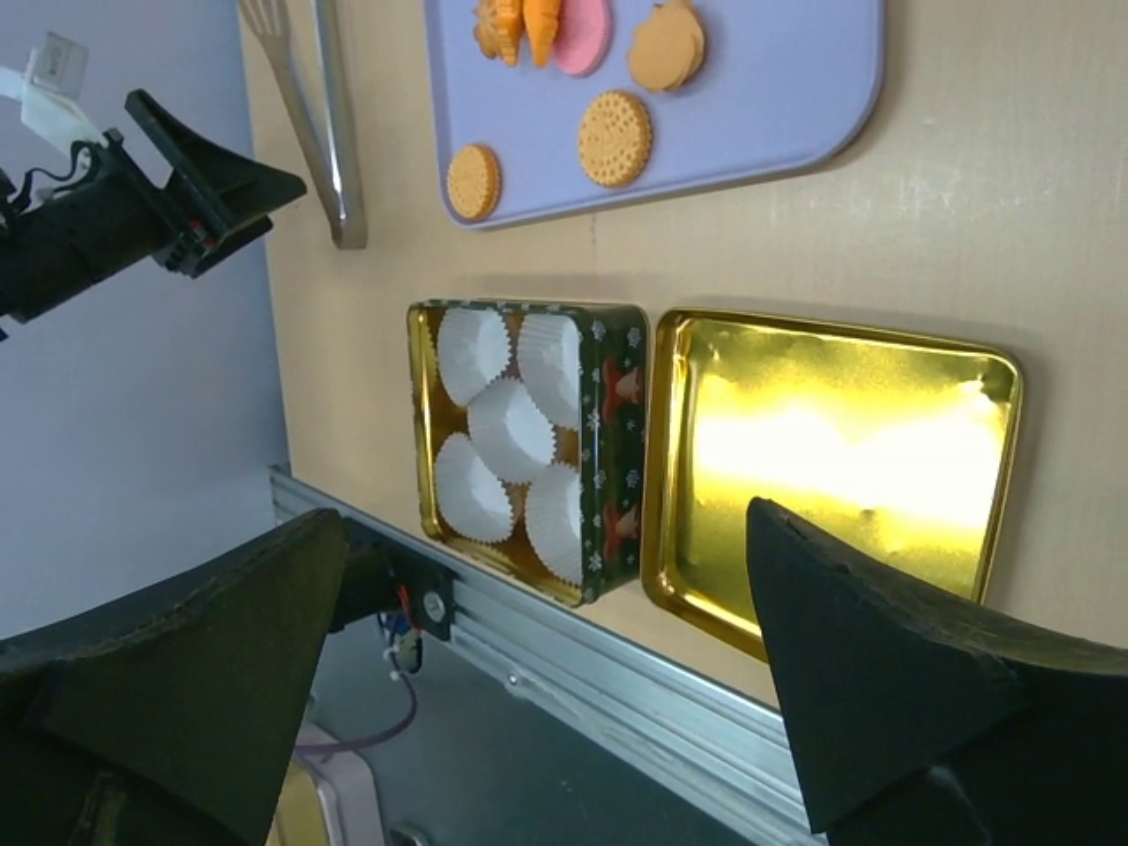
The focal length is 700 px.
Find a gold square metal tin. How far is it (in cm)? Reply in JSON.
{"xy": [878, 432], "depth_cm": 30.7}
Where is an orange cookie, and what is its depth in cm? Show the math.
Location: (617, 133)
Opposite edges: (615, 90), (615, 185)
Apparent size = 185 - 90 = 95 px
Actual size ≈ 4.8 cm
Distance = focal length * actual size / apparent size = 700 * 4.8 / 95 = 35.4 cm
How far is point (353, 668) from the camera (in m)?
0.79
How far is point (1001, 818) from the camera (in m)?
0.07
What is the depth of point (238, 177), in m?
0.49
